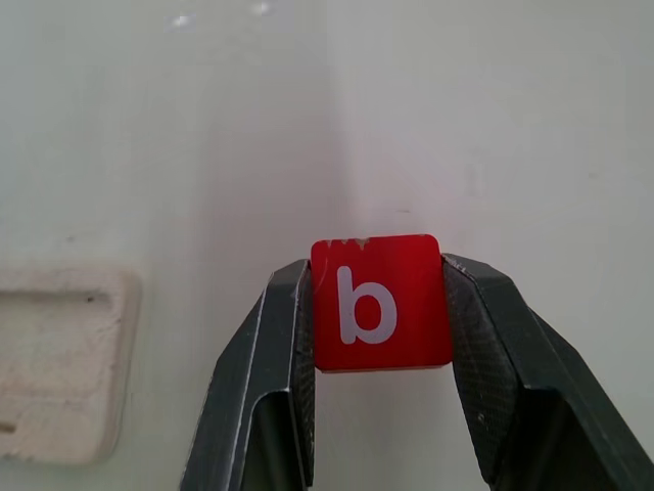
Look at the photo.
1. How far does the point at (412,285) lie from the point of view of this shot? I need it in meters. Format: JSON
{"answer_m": 0.096}
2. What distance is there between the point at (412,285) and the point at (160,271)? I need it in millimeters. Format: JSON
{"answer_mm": 86}
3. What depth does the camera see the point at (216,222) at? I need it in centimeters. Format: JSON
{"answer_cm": 13.8}
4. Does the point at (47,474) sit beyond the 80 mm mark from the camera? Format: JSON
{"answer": true}
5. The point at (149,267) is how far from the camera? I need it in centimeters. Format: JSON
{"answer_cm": 13.7}
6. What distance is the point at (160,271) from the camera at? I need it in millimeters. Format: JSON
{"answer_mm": 136}
